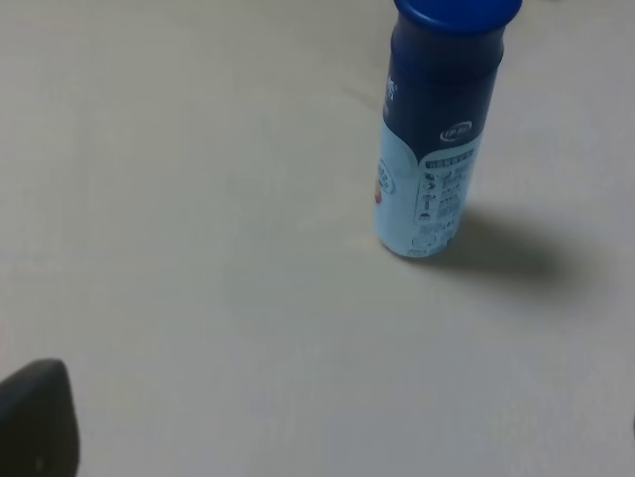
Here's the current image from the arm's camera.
Is the spot at (x=503, y=356) or the spot at (x=16, y=6) the nearer one?
A: the spot at (x=16, y=6)
B: the spot at (x=503, y=356)
B
Is the spot at (x=154, y=302) or the spot at (x=515, y=50) the nearer one?
A: the spot at (x=515, y=50)
B: the spot at (x=154, y=302)
B
Is the spot at (x=410, y=64) or the spot at (x=215, y=316) the nearer one?
A: the spot at (x=215, y=316)
B: the spot at (x=410, y=64)
B
Could you work out the distance between the spot at (x=410, y=64) and the spot at (x=503, y=356)?
A: 0.172 m
B: 0.313 m
A
How far would I have to move to get from the spot at (x=515, y=50) to the spot at (x=215, y=316) in a straight line?
A: 0.405 m
B: 0.286 m
B
Could you estimate how far the spot at (x=582, y=244) is from the camera?
A: 0.405 m
B: 0.207 m
C: 1.558 m
D: 0.794 m
A
Can you measure the spot at (x=154, y=302) to the spot at (x=16, y=6)?
A: 0.107 m
B: 0.066 m
C: 0.172 m
D: 0.279 m
D
